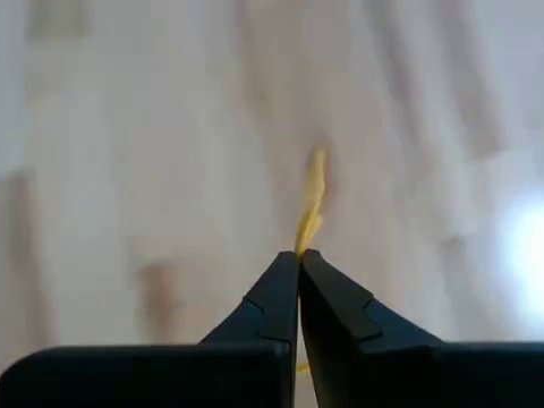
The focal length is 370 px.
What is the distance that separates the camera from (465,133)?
25.4 centimetres

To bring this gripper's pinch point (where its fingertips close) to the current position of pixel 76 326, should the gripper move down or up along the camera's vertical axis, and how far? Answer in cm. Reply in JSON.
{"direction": "down", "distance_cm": 4.0}

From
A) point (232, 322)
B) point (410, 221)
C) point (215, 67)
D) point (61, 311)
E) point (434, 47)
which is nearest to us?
point (232, 322)

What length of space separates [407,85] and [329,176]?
0.088 metres

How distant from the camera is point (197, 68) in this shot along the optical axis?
0.682 ft

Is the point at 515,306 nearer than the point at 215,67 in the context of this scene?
No

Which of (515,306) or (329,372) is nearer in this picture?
(329,372)

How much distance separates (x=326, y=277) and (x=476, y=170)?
21.3 cm

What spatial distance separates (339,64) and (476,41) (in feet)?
0.384

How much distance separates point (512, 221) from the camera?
0.832 ft

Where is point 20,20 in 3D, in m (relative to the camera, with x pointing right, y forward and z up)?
(-0.129, 0.185, 0.094)

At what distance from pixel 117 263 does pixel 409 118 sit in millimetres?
198

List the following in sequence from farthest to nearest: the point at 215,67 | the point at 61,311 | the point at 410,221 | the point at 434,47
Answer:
1. the point at 434,47
2. the point at 410,221
3. the point at 215,67
4. the point at 61,311

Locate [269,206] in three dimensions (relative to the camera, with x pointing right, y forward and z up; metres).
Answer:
(-0.002, 0.207, -0.002)

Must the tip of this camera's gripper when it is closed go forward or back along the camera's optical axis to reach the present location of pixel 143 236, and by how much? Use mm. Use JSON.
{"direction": "forward", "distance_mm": 77}

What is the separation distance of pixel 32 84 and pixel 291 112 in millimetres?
138

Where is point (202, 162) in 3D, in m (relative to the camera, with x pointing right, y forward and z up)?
(-0.038, 0.200, 0.023)

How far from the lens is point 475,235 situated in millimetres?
243

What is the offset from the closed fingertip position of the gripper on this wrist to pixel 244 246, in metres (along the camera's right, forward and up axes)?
(-0.024, 0.091, -0.005)

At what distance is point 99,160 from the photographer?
0.186m

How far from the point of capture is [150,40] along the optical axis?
20.3cm

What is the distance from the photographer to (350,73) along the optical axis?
0.773ft

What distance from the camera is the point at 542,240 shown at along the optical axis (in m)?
0.258

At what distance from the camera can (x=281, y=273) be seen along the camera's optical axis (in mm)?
85

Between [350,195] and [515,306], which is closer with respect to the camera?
[350,195]

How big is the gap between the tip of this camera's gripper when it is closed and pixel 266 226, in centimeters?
9.7

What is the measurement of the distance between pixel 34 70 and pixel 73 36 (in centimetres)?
2.7
